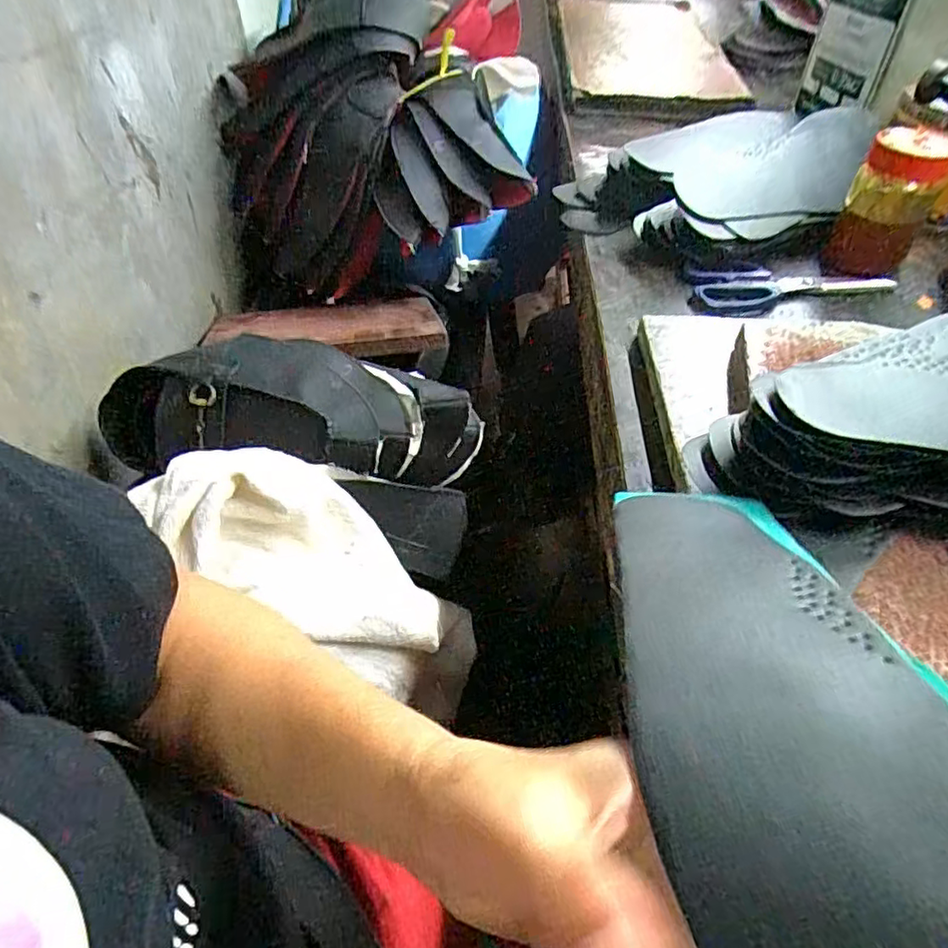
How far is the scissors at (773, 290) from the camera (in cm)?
56.9
